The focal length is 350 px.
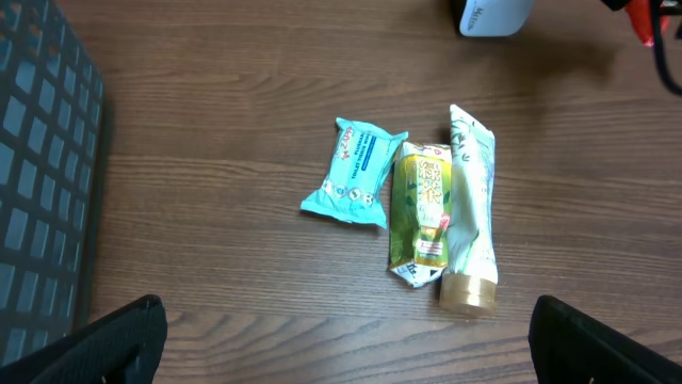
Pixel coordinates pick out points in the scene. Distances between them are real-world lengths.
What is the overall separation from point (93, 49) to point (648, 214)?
0.698 m

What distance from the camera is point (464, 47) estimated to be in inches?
18.57

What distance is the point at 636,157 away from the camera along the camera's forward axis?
0.410 meters

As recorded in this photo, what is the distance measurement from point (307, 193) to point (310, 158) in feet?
0.142

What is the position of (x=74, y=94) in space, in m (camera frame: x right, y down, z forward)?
(-0.240, -0.088, 0.306)

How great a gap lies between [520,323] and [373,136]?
236 millimetres

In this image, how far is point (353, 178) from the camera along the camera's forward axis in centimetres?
35.1

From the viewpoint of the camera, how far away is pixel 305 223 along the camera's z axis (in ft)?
1.183

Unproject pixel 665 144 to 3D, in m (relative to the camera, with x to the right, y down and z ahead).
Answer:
(0.395, -0.059, 0.419)

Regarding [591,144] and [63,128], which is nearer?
[63,128]

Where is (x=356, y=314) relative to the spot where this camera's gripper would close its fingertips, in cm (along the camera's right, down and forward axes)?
(1.4, 8.1, 23.1)

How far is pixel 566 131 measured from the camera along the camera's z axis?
420 mm

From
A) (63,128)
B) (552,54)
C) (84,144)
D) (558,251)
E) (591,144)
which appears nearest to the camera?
(63,128)

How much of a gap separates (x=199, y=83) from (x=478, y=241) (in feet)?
1.211

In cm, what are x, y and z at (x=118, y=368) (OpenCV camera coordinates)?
(-5.2, 4.1, 8.0)

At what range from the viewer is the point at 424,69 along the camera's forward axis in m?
0.452

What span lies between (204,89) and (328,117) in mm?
160

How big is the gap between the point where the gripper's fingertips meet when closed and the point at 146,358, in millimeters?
50

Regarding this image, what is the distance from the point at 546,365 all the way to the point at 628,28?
625 millimetres

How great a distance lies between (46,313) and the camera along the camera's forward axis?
9.67 inches

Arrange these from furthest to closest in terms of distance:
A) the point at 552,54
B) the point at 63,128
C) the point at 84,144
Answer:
the point at 552,54, the point at 84,144, the point at 63,128

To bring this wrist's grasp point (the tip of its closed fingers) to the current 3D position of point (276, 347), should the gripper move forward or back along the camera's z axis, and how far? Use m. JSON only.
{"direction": "forward", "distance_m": 0.217}

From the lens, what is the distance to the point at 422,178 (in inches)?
13.00

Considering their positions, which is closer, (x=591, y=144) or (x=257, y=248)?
(x=257, y=248)

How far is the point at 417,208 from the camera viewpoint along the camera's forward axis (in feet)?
1.045

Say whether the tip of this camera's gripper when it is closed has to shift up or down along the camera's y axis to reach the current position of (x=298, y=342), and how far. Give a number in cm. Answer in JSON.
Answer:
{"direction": "down", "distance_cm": 10.3}
